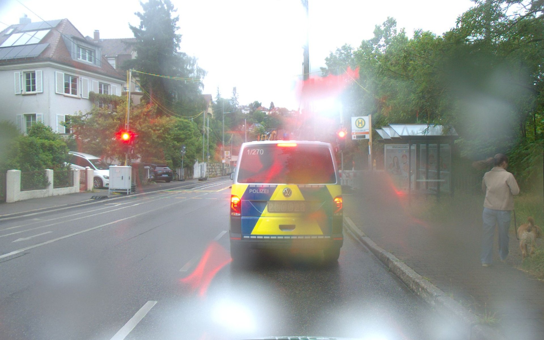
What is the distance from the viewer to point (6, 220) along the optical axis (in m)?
12.5

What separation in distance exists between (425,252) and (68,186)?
18.3 metres

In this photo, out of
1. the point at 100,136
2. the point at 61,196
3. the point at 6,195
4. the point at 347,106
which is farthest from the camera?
the point at 347,106

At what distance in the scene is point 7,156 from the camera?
17.4 m

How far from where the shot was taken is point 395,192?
19.1 m

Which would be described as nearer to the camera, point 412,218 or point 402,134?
point 412,218

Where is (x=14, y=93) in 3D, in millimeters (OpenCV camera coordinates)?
(-19738, -5335, 34527)

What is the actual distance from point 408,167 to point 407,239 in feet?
33.6

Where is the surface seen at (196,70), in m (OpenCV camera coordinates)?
(-10.99, -12.57, 62.68)

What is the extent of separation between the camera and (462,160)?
73.5 feet

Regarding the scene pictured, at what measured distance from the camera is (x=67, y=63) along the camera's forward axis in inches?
1370

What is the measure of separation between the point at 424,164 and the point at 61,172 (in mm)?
15952

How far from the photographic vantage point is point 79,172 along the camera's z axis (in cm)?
2195

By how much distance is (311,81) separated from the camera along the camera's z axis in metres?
57.9

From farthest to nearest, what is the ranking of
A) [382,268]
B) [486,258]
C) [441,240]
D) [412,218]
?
1. [412,218]
2. [441,240]
3. [382,268]
4. [486,258]

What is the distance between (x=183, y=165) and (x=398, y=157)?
82.0 ft

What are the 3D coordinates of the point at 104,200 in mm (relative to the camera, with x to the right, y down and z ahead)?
(-7244, 1324, 19326)

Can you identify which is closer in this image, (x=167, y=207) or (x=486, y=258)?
(x=486, y=258)

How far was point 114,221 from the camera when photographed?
1241cm

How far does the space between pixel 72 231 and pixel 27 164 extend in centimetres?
992

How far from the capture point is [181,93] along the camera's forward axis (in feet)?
167

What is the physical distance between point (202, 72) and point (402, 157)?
48.2 metres

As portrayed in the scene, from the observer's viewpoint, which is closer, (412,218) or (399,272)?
(399,272)
